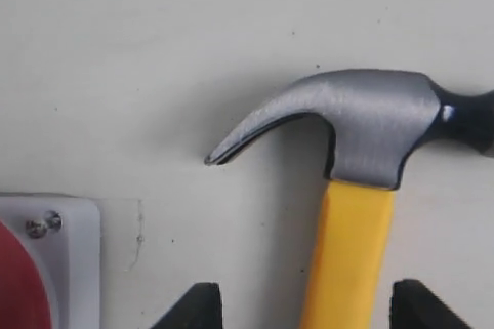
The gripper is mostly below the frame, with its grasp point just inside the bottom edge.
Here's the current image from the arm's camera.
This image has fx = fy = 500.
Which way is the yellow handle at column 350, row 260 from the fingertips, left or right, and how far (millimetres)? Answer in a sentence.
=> The horizontal offset in the image from the tool tip to the yellow handle at column 350, row 260 is 16 mm right.
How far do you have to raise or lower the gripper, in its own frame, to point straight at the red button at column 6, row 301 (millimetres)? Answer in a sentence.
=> The up/down offset of the red button at column 6, row 301 from the tool axis, in the gripper frame, is 22 mm down.
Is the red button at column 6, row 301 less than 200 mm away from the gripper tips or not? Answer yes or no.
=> yes
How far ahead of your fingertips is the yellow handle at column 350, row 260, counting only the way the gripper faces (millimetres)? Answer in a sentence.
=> Looking down the gripper's axis, the fingertips are behind the yellow handle at column 350, row 260 by 52 mm.
